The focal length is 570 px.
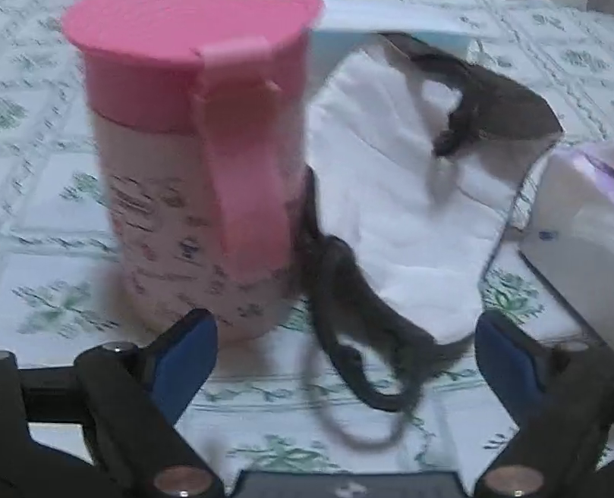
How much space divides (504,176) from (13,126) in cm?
31.4

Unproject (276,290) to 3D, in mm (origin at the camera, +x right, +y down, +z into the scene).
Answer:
(-13, 17, 234)

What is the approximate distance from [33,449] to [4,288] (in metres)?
0.213

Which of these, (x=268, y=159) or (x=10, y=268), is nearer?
(x=268, y=159)

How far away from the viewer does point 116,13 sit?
0.173 metres

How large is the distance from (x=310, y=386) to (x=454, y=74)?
16.9cm

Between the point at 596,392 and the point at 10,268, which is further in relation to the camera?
the point at 10,268

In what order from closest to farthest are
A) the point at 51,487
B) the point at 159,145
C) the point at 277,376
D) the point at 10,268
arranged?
the point at 51,487
the point at 159,145
the point at 277,376
the point at 10,268

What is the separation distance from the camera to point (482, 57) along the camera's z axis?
0.459 metres

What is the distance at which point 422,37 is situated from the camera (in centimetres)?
28.9

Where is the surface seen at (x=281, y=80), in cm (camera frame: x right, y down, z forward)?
(-0.8, -5.1, 16.6)

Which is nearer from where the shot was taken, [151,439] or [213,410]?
[151,439]

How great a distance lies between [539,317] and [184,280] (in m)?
0.161

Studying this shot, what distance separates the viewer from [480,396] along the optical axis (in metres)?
0.222

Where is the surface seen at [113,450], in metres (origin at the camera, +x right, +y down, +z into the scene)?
(-0.027, 0.029, 0.073)

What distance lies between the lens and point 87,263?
266mm

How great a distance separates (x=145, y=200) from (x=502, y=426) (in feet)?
0.532

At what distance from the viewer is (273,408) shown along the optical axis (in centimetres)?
21.8

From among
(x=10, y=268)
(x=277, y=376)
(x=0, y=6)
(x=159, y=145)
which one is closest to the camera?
(x=159, y=145)

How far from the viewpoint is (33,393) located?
0.088 metres

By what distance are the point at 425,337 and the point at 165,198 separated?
11.6cm

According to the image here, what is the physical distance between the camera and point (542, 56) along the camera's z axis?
0.467 meters

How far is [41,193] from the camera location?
0.299 metres
